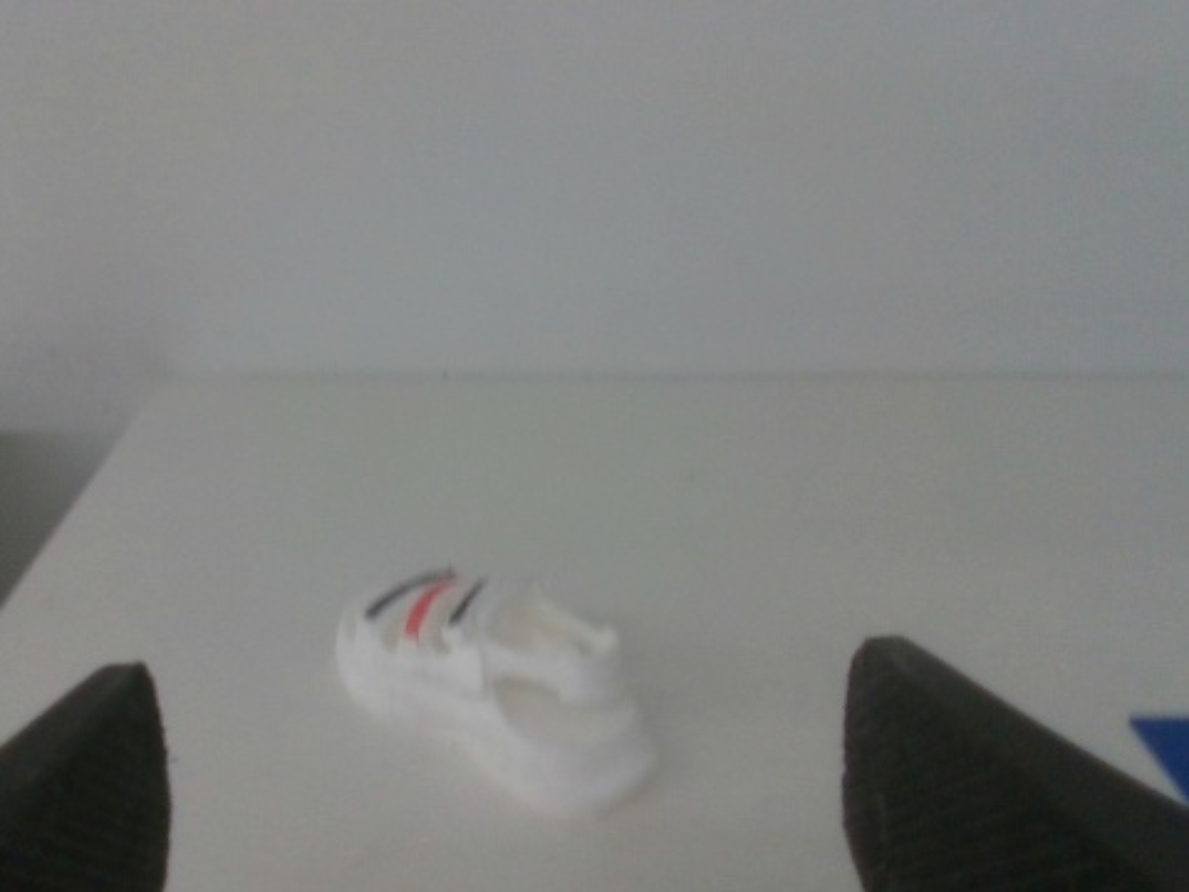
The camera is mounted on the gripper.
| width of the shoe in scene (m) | 0.06 |
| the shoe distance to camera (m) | 0.36 |
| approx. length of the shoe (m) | 0.11 |
